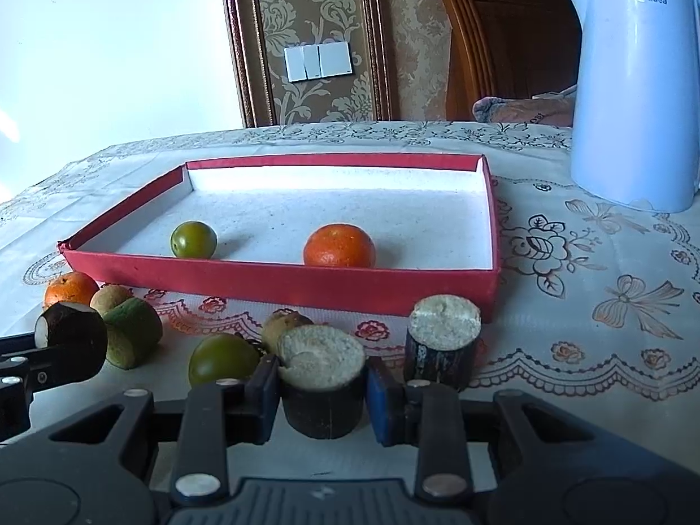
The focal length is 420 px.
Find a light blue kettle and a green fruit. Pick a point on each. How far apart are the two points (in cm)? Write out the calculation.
Light blue kettle: pixel (643, 134), depth ≈ 28.5 cm
Green fruit: pixel (194, 239), depth ≈ 29.4 cm
Gap in the image plane ≈ 39.5 cm
Depth gap = 29.4 - 28.5 = 0.9 cm
Straight-line distance = √(gap in the image plane² + depth gap²) = √(39.5² + 0.9²) = 39.5 cm
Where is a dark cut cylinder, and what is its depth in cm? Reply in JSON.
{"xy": [320, 415], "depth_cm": 12.6}
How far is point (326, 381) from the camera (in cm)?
12.4
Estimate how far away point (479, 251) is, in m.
0.273
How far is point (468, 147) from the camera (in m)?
0.489
